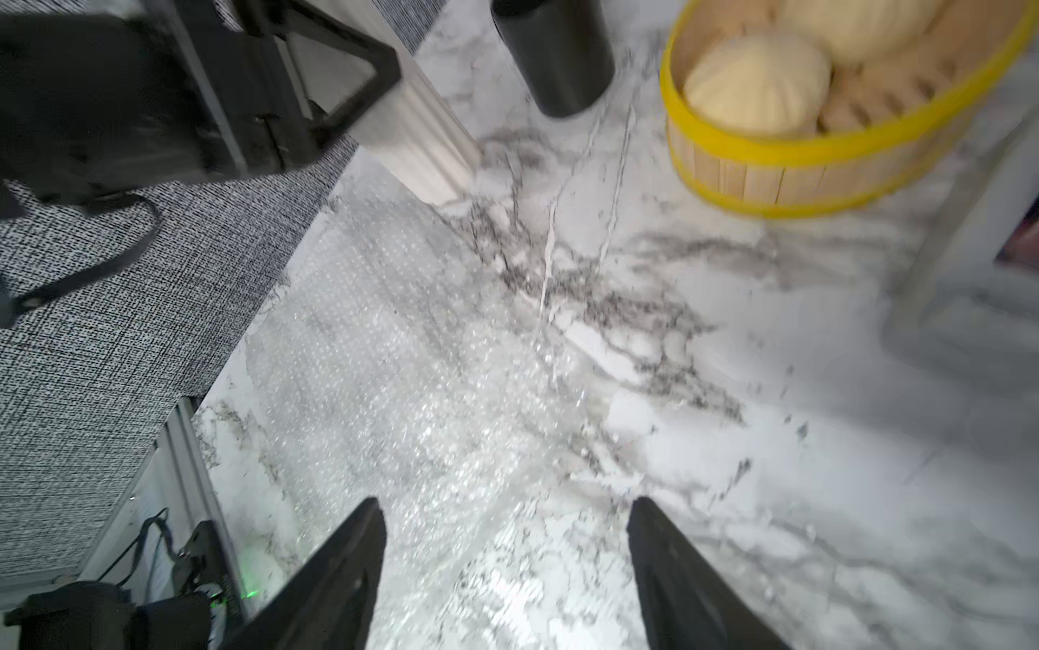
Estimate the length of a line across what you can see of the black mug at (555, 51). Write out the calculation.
Physical size: about 8.1 cm
Opposite edges: (515, 62), (606, 38)
Apparent size = sqrt((606 - 515)^2 + (62 - 38)^2) = 94 px
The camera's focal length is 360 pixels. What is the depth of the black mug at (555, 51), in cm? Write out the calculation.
Distance from the camera = focal length * physical size / apparent size = 360 * 8.1 / 94 = 31.0 cm
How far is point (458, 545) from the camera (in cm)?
27.6
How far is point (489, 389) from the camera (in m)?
0.308
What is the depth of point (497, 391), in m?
0.304
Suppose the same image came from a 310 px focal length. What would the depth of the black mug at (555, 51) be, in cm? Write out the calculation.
Distance from the camera = focal length * physical size / apparent size = 310 * 8.1 / 94 = 26.7 cm
